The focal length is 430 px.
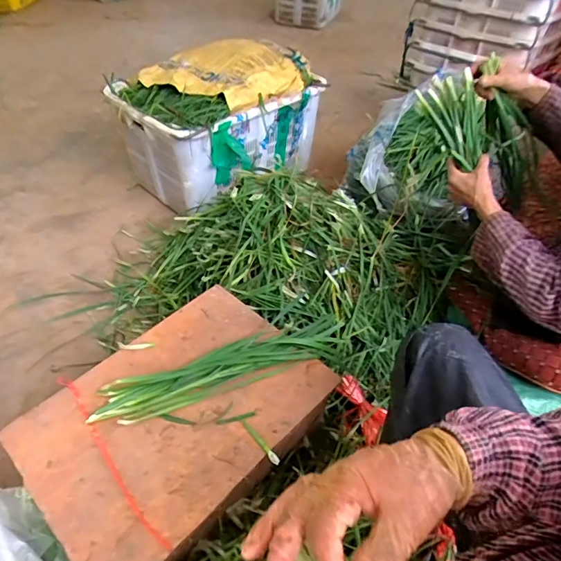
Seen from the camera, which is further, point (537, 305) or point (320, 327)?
point (320, 327)

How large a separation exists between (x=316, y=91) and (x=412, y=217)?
56.7 cm

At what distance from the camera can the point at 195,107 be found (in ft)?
4.03

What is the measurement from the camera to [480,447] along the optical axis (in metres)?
0.32

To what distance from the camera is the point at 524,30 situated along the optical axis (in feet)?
4.60

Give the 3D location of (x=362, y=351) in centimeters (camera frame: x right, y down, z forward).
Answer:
(18.4, 15.9, 95.6)

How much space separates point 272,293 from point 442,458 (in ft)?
2.19

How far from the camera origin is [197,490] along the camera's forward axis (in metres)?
0.60

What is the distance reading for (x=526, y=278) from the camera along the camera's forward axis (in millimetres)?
705

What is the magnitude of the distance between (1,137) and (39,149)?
0.721ft

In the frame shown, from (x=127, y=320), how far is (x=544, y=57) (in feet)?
5.40

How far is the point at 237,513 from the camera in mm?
690

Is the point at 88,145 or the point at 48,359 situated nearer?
the point at 48,359

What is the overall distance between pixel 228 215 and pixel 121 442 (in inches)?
24.29

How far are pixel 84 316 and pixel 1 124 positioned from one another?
4.005ft

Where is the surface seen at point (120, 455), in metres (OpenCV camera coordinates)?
(-0.239, 0.260, 0.635)

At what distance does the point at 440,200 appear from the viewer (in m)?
1.22

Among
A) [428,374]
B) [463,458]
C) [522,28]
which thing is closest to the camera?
[463,458]

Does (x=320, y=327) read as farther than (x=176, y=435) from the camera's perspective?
Yes

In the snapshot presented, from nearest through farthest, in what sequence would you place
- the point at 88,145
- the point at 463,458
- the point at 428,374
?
1. the point at 463,458
2. the point at 428,374
3. the point at 88,145

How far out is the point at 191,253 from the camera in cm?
121.5

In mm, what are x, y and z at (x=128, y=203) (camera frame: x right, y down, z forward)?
(-529, -269, 1486)

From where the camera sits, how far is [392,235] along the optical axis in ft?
3.78
